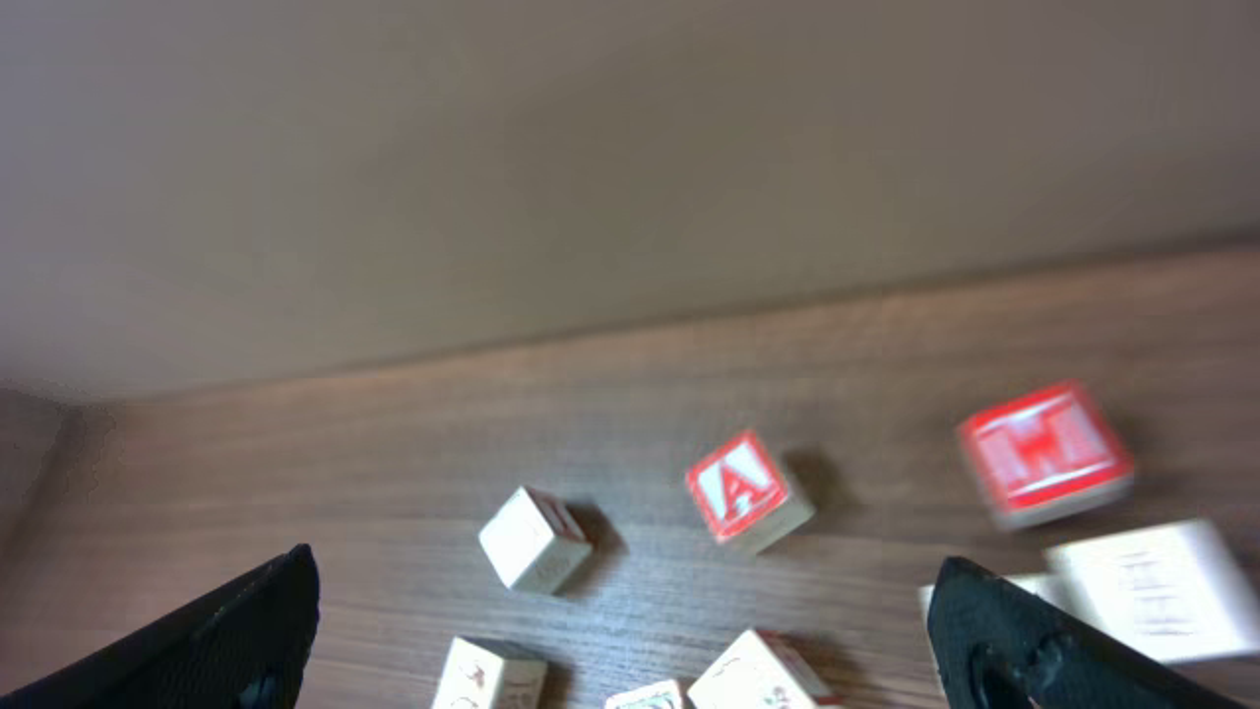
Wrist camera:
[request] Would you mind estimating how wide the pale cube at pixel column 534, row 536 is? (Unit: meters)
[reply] 0.042 m.
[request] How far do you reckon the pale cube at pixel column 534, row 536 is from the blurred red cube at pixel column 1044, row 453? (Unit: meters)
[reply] 0.184 m.
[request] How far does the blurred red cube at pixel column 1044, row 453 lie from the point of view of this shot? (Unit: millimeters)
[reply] 179 mm.
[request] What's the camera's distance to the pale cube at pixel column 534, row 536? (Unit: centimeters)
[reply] 26.4 cm.
